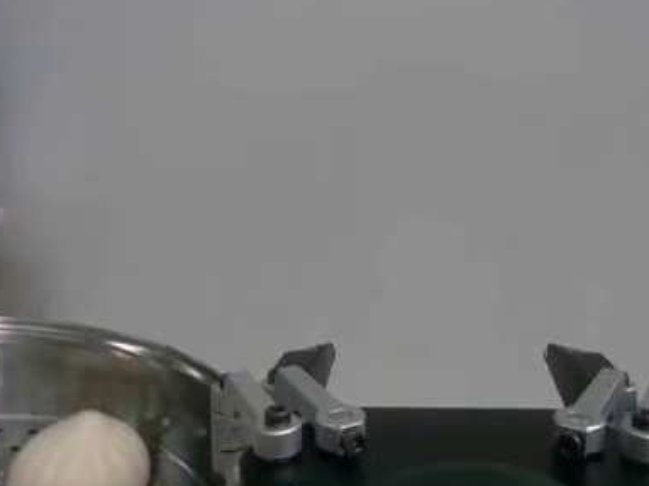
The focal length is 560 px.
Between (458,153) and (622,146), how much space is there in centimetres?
14.6

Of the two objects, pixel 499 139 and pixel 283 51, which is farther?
pixel 283 51

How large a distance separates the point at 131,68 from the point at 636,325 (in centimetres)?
76.1

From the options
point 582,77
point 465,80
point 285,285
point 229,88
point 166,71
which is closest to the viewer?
point 582,77

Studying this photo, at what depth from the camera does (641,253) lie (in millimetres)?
379

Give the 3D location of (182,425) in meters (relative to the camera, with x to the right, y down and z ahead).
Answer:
(-0.099, 0.130, 0.421)

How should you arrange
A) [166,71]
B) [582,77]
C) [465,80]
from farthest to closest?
[166,71]
[465,80]
[582,77]

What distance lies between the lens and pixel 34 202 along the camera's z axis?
3.259 feet

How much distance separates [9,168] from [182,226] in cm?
47.5

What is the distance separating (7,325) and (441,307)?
13.34 inches

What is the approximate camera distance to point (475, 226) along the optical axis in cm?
47.9

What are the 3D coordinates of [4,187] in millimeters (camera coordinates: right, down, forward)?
(-547, -99, 1059)

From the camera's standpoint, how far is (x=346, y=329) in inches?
22.40

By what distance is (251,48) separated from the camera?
0.694 m

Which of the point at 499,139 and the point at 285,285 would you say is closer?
the point at 499,139

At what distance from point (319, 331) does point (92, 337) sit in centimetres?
21.7

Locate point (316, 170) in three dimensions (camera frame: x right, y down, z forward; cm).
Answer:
(-0.7, -7.9, 61.1)

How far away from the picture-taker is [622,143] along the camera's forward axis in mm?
396

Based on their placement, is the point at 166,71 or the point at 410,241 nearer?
the point at 410,241

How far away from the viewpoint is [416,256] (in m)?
0.519

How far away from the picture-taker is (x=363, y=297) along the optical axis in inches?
21.93

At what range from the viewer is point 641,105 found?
391mm

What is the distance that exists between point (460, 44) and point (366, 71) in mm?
109
